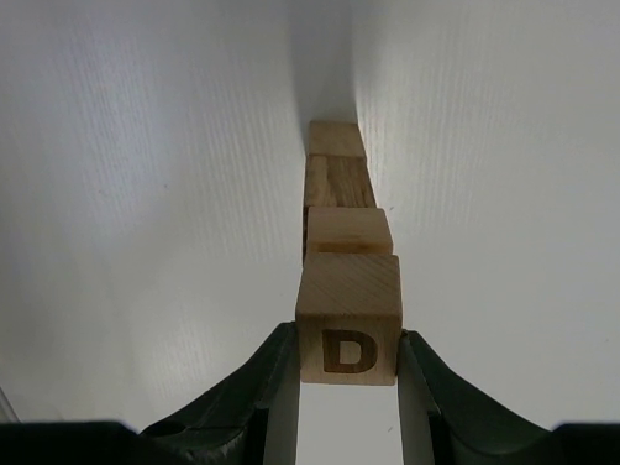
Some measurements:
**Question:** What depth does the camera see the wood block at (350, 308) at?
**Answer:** About 5.3 inches.

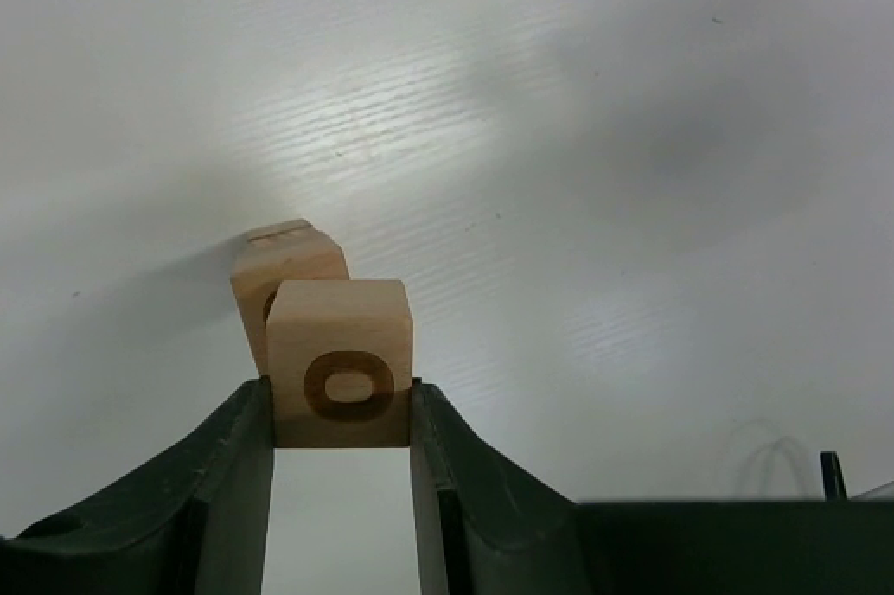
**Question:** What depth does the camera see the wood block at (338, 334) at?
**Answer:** About 5.5 inches.

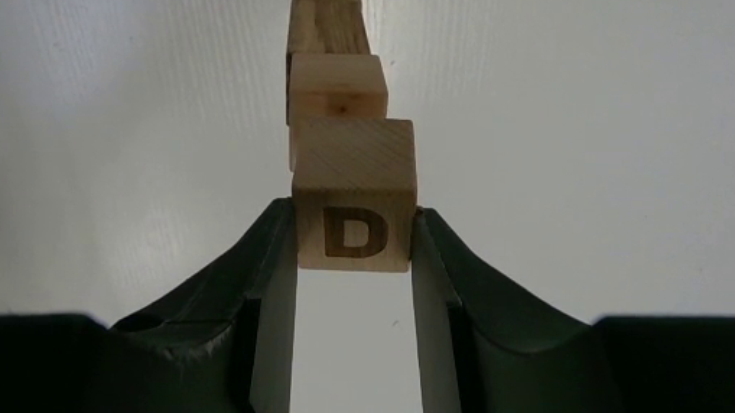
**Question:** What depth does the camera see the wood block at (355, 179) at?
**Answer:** About 5.3 inches.

